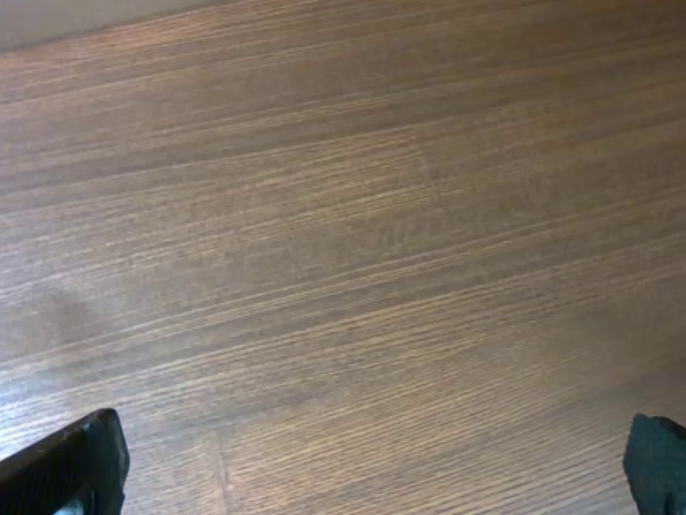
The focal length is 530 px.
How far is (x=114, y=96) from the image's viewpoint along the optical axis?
368 mm

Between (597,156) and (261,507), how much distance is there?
0.307 meters

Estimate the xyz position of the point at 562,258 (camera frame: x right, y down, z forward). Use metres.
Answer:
(0.142, 0.001, 0.328)

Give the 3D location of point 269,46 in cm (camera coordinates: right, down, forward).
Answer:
(-5.2, -15.1, 37.7)

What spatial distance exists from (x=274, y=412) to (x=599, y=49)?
0.343 meters

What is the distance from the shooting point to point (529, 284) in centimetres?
32.4

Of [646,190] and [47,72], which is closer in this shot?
[646,190]

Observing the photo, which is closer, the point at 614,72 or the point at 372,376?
the point at 372,376

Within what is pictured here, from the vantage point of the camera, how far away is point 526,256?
0.329 m

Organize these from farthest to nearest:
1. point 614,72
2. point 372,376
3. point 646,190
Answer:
point 614,72 > point 646,190 > point 372,376

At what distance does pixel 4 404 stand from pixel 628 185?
408 millimetres

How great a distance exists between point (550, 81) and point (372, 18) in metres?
0.139

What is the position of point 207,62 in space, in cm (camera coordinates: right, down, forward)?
(-9.4, -13.7, 37.4)

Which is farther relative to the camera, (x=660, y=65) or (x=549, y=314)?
(x=660, y=65)

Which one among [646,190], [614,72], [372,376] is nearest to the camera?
[372,376]

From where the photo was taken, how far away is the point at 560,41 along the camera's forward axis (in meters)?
0.375

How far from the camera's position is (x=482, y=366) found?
0.310 metres

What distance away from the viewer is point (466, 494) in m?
0.291

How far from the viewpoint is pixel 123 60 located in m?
0.376

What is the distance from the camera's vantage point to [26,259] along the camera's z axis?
13.24 inches

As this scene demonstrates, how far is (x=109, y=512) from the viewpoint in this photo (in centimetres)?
9.3

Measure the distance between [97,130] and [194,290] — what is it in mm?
131

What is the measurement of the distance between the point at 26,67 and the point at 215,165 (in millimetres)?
153
